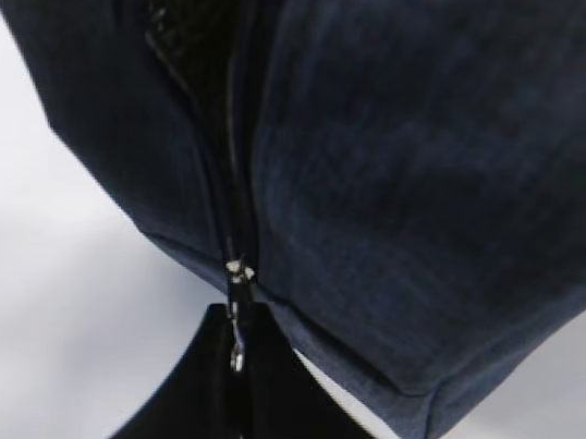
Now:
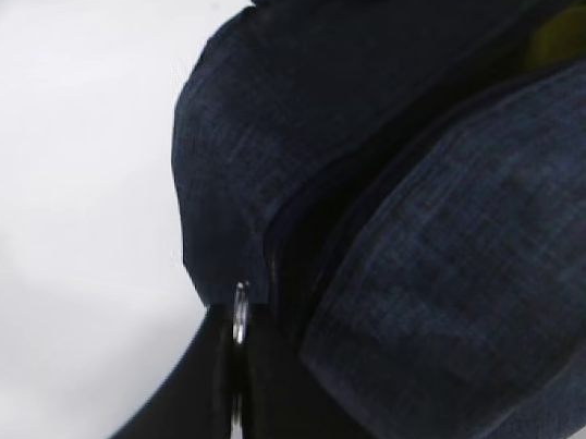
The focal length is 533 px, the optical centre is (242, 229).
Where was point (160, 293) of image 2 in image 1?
[96, 212]
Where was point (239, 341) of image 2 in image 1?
on the gripper
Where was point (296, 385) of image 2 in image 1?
on the gripper
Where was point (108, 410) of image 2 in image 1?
[47, 352]
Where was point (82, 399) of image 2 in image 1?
[15, 343]
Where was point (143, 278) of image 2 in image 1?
[74, 196]
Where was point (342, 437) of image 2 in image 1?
on the gripper
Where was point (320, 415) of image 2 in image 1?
on the gripper
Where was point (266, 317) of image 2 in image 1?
on the gripper
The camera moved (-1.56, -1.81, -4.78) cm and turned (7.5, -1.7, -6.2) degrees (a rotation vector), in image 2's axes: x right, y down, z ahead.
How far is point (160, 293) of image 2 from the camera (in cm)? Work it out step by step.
Same point in image 1: (96, 212)
Lens distortion: small
With the camera's turn undone = (96, 212) rotated by (-7.5, 1.7, 6.2) degrees = (111, 267)
Disparity in x = 111 - 160 = -49 px
Pixels from centre = 111 - 242 = -131 px
Depth = (focal length * move right - pixels from centre * move ahead) / disparity = (533 * (-1.56) - (-131) * (-4.78)) / (-49) = (-831.48 - 626.18) / (-49) = -1457.66 / (-49) = 29.7 cm
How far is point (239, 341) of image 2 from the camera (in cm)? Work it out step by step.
Same point in image 1: it moves with the camera, so can't triangulate
Depth: about 10.2 cm
